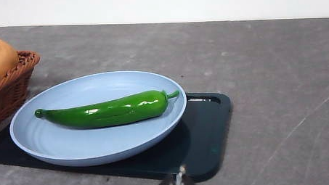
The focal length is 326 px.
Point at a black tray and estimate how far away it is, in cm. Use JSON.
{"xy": [207, 143], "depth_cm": 35.0}
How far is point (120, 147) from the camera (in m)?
0.351
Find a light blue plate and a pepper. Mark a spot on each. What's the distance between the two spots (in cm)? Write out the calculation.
Light blue plate: at (62, 146), depth: about 36.1 cm
Pepper: at (107, 110), depth: about 37.1 cm
Difference in the image plane: about 6.1 cm
Depth difference = 37.1 - 36.1 = 1.0 cm
Straight-line distance = sqrt(difference in the image plane^2 + depth difference^2) = sqrt(6.1^2 + 1.0^2) = 6.2 cm
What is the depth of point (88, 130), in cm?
38.4
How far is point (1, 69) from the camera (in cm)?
41.1
